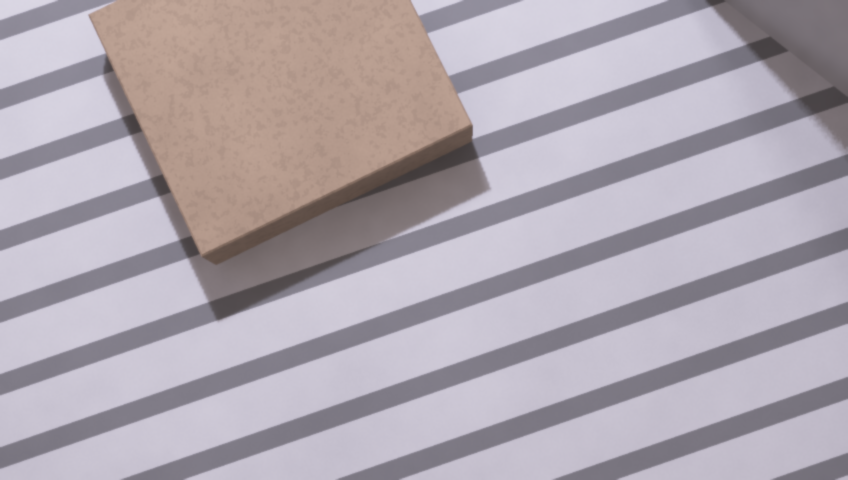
Can you estimate how far the point at <283, 191> is from the box at <279, 105> in metres?
0.036 metres
Check: the box at <279, 105> nearer than 0.9 metres to camera? (yes/no)
Yes
Looking at this photo, what's the depth of the point at <767, 50> in metres?
0.639 metres
does the point at <636, 363> exceed 1 metre in distance from the camera
(yes/no)
No
